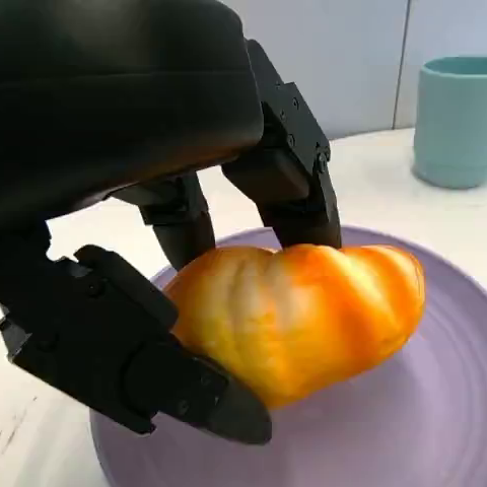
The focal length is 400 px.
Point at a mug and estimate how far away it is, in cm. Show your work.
Location: (468, 98)
Edge pixels: (476, 186), (486, 56)
Size in the image = √((486 - 476)² + (186 - 56)²) = 130 px
Physical size ≈ 10.1 cm
Depth = focal length × physical size / size in the image = 400 × 10.1 / 130 = 31.1 cm
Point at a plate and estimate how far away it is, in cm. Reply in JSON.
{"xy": [447, 415], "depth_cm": 17.2}
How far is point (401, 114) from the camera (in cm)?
44.5
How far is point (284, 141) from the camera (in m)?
0.118
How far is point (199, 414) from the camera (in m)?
0.098
